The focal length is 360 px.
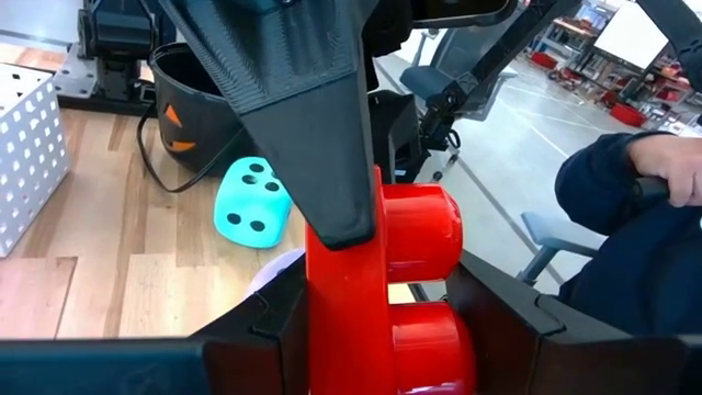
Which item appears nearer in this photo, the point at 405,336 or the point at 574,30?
the point at 405,336

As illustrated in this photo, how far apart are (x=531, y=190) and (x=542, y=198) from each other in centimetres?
9.8

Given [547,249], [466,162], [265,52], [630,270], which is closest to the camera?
[265,52]

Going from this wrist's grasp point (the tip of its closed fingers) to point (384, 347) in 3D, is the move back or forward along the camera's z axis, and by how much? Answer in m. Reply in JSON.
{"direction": "back", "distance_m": 0.031}

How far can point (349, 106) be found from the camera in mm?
75

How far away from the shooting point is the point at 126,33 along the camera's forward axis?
18.50 inches

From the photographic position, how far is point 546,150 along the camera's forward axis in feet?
11.72

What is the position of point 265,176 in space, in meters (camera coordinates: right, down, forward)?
(-0.103, -0.029, 0.415)

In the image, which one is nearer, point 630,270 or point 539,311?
point 539,311

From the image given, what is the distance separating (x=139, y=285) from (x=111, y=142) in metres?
0.25

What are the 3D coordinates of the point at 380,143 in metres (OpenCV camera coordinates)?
(0.010, -0.022, 0.137)

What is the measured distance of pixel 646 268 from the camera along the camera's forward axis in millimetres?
512

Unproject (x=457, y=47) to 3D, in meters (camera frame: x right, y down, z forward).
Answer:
(0.705, -1.038, 2.401)

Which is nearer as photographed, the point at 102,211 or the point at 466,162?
the point at 102,211

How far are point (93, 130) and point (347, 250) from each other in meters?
0.56

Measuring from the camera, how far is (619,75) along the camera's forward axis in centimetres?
470.6

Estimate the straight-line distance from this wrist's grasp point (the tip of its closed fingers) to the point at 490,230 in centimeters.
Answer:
225.5

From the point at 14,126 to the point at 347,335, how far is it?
1.271 feet

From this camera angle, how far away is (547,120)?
14.187 ft

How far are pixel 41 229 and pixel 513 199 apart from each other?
2686mm

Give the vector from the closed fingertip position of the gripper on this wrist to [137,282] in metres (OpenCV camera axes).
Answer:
(-0.225, 0.062, 0.240)

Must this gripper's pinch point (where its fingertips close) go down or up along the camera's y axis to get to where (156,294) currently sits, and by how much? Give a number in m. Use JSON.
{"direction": "down", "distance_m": 0.073}

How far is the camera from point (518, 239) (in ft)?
7.27

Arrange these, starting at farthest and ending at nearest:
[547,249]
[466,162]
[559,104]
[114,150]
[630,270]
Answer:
[559,104] > [466,162] > [547,249] > [630,270] > [114,150]

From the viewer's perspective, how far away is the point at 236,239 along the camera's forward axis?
1.372ft

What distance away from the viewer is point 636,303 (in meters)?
0.51

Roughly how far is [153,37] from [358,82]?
53.9cm
